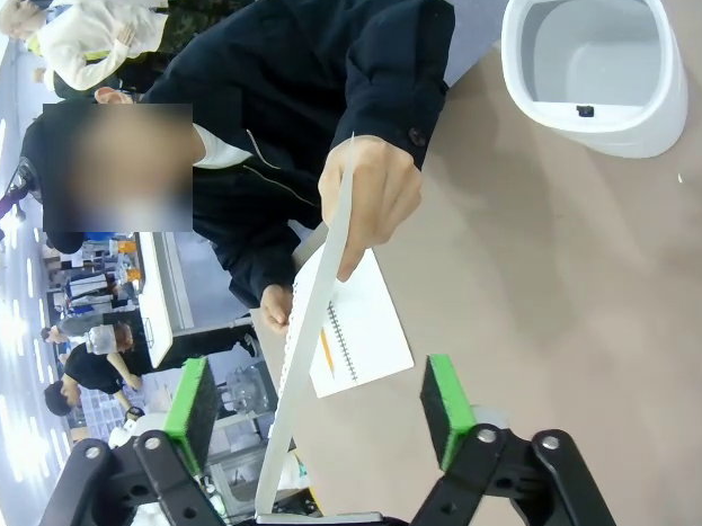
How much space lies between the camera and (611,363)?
1.139ft

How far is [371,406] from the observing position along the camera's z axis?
0.645 m

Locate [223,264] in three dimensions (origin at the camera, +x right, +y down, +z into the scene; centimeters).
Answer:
(-26.8, 0.2, 83.9)

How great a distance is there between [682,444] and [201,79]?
2.338 ft

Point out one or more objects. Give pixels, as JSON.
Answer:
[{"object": "paper", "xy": [311, 320]}]

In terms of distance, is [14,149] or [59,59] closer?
[59,59]

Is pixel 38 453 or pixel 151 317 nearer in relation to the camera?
pixel 151 317

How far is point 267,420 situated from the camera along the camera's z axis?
9.926 feet

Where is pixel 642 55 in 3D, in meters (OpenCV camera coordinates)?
(0.275, -0.199, 0.281)

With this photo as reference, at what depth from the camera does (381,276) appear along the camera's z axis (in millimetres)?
600

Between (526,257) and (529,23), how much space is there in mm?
245

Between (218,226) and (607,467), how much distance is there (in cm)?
75.2

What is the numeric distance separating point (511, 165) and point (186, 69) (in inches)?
17.09

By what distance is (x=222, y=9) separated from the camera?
1553 mm

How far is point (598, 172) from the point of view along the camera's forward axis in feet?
1.128

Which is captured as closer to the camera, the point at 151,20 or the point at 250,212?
the point at 250,212

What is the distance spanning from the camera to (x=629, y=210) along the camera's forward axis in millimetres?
324

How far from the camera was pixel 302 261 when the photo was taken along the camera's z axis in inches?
29.82
